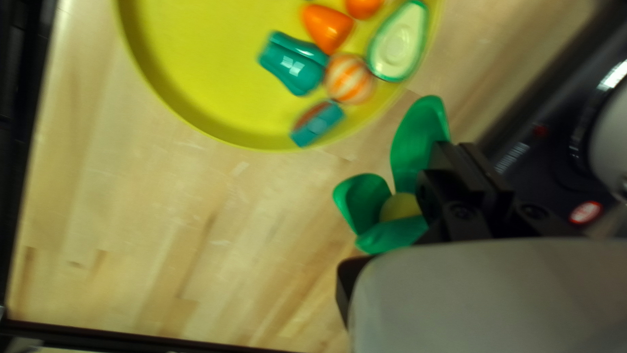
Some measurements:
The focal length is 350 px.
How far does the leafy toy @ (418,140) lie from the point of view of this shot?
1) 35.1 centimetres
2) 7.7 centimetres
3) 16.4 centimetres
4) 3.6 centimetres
3

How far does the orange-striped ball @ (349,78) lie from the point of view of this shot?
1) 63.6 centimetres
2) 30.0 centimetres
2

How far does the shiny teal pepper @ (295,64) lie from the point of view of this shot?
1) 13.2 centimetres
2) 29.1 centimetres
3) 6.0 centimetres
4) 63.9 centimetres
2

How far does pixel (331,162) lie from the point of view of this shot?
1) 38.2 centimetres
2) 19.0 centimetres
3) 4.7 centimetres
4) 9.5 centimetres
1

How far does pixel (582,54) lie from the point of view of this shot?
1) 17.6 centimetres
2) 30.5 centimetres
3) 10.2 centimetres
2

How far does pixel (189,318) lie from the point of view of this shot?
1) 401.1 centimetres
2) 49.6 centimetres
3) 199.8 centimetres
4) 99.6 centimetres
2

